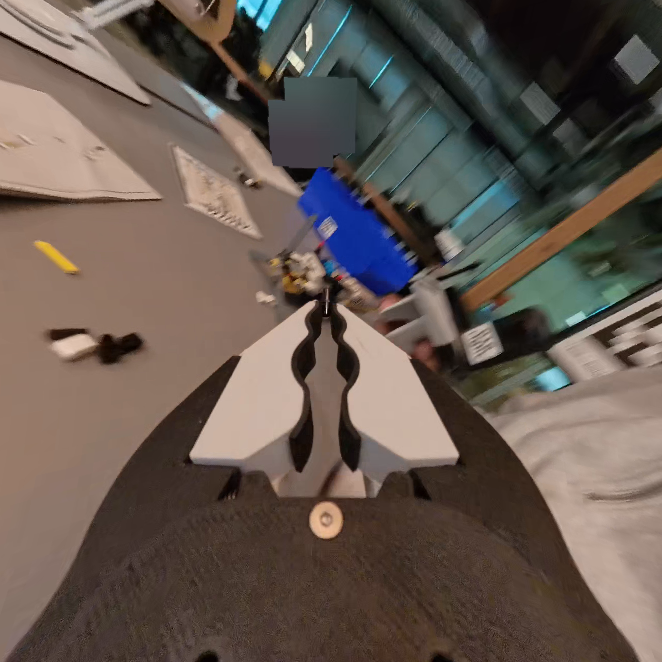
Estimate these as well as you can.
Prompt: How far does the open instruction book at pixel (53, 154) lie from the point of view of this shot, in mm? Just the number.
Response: 217

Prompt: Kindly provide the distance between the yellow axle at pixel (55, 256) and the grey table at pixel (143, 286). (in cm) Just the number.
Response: 4.8

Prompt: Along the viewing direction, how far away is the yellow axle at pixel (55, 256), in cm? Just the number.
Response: 16.5

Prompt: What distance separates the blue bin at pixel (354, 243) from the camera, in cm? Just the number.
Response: 57.9

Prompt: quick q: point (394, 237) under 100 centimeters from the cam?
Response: no

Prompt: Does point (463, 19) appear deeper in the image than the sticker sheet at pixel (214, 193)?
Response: yes

